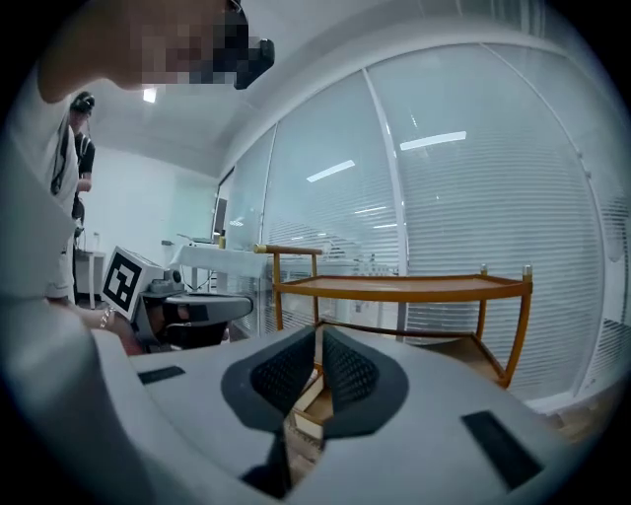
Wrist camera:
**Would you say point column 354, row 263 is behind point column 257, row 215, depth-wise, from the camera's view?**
No.

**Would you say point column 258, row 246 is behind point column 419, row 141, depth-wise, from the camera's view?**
No.

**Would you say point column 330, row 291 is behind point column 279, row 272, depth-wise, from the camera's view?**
No.

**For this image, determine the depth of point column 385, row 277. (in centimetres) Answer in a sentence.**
The estimated depth of point column 385, row 277 from the camera is 50.5 cm.

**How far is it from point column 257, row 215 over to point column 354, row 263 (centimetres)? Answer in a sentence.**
The segment joining point column 257, row 215 and point column 354, row 263 has a length of 106.8 cm.

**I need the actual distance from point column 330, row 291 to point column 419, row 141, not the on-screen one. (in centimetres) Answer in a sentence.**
A string stretched from point column 330, row 291 to point column 419, row 141 would measure 78.4 cm.

